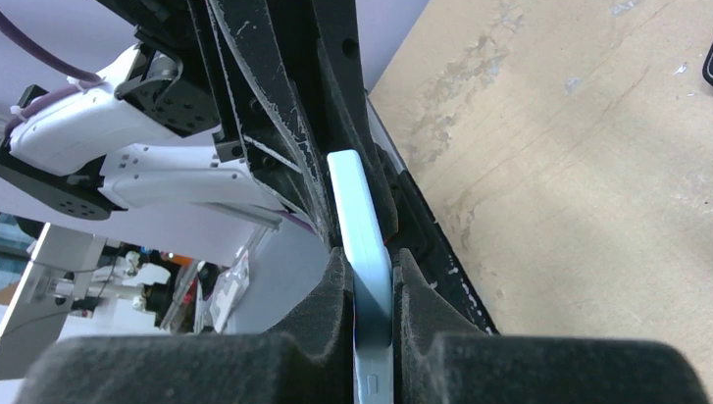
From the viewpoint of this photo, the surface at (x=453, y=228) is 421 millimetres away.
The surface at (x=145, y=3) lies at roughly 243 millimetres from the camera.
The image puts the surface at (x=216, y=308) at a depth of 927 millimetres.
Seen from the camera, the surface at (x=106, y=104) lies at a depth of 335 millimetres.
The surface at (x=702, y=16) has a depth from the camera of 276 millimetres.
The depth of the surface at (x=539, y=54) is 395 millimetres.
